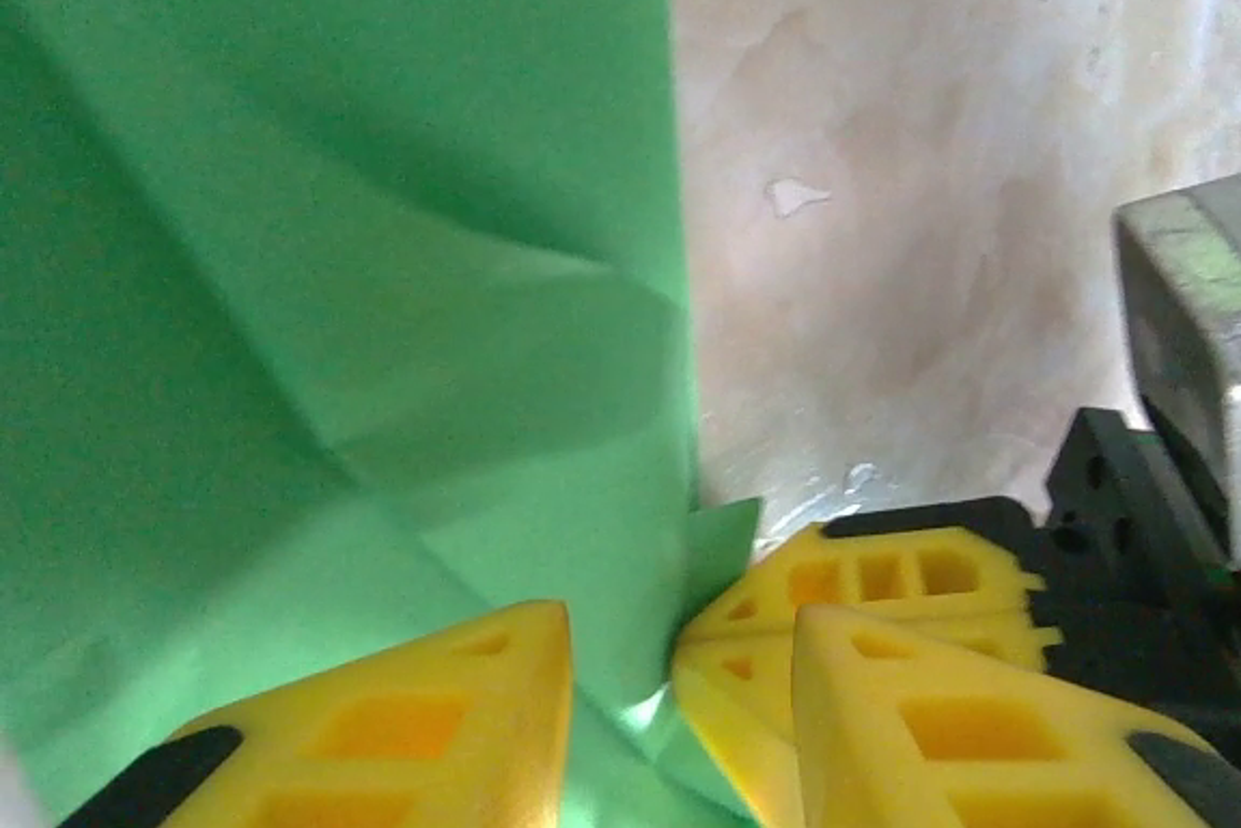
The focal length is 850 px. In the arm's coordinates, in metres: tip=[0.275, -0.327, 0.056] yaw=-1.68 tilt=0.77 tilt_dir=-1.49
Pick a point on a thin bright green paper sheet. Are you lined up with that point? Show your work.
Thin bright green paper sheet: pixel (347, 376)
Going straight down, the gripper lands at: (492, 511)
Offset right in the picture ~ -0.017 m
Offset up in the picture ~ 0.025 m
Picture right, in the arm's axes = (cos(yaw), sin(yaw)) = (cos(-1.68), sin(-1.68)) = (-0.109, -0.994)
Picture up, in the arm's axes = (-sin(yaw), cos(yaw)) = (0.994, -0.109)
Move = offset right * picture right + offset up * picture up = -0.017 * (-0.109, -0.994) + 0.025 * (0.994, -0.109) = (0.027, 0.014) m
Goal = tip + move = (0.275, -0.327) + (0.027, 0.014) = (0.302, -0.313) m
Distance to move = sqrt(0.027**2 + 0.014**2) = 0.030 m
Lined up (within 0.02 m)? 0.030 >= 0.02, so no
